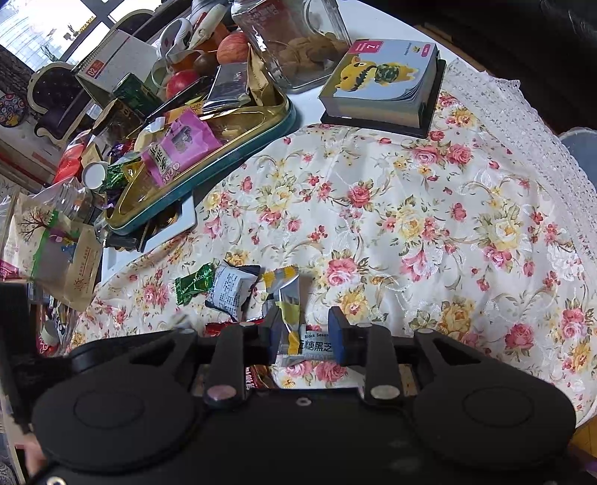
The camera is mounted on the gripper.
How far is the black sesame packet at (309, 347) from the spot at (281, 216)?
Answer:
Roughly 13.1 cm in a straight line.
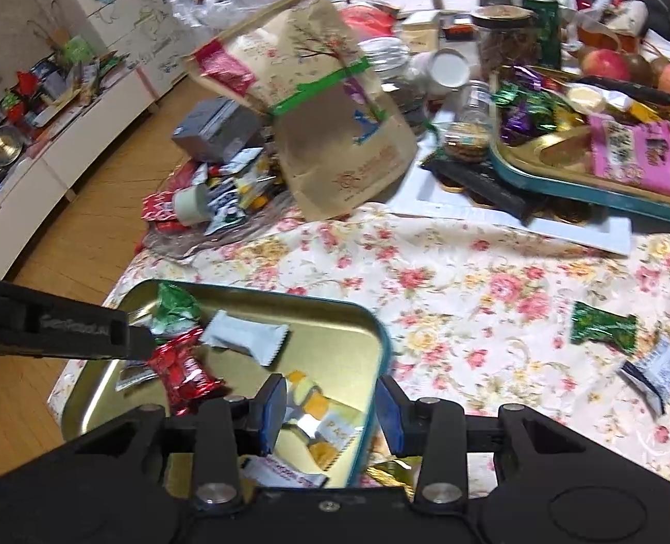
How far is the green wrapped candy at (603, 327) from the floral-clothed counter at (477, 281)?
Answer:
Roughly 11.3 cm in a straight line.
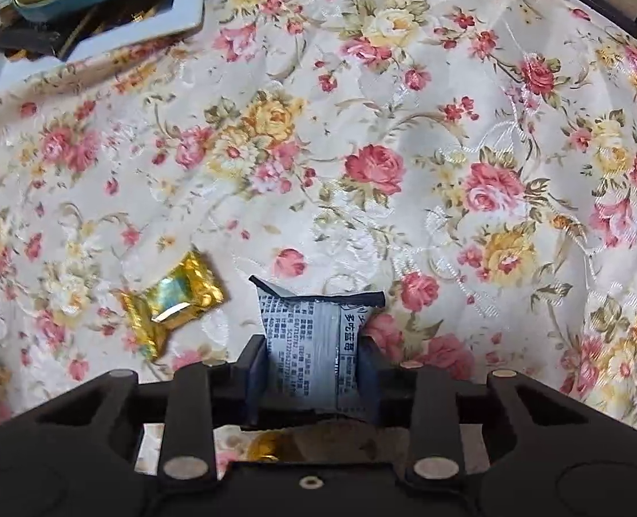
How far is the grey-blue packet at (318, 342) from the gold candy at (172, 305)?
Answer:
Roughly 7.3 cm in a straight line.
